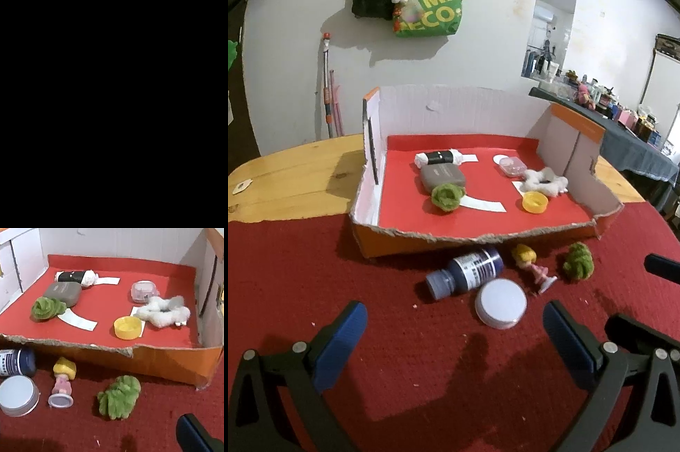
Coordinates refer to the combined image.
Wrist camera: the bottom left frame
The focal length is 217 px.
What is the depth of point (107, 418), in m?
0.17
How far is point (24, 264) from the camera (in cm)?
32.0
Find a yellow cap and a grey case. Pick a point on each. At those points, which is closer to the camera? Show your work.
Yellow cap: pixel (127, 327), depth ~ 23.7 cm
Grey case: pixel (62, 293), depth ~ 28.0 cm
Comparison: 23.7 < 28.0
Answer: yellow cap
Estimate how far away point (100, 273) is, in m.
0.35
